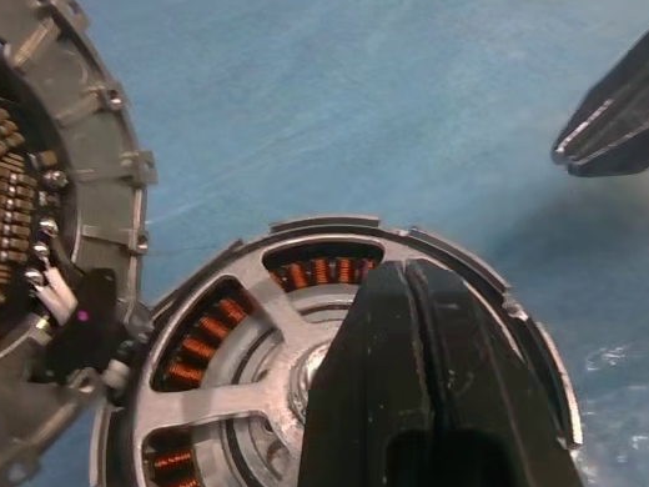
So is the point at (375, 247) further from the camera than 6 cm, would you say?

Yes.

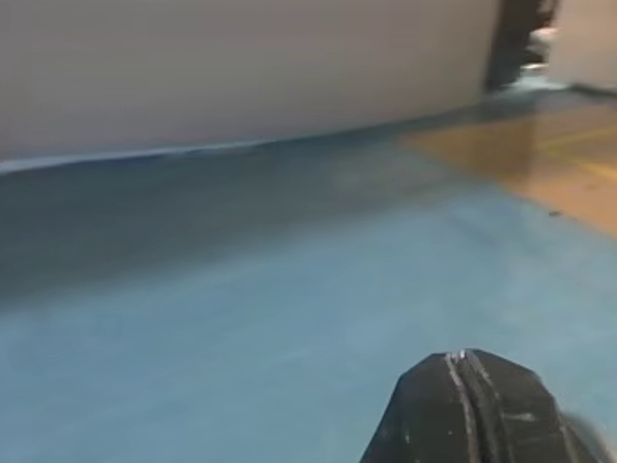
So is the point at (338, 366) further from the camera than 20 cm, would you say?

Yes.

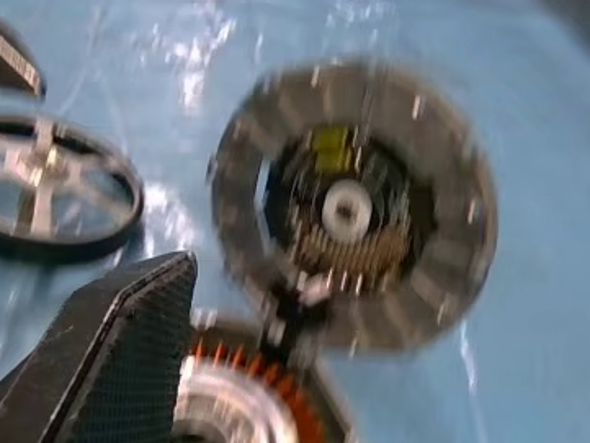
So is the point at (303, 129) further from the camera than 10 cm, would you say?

Yes.

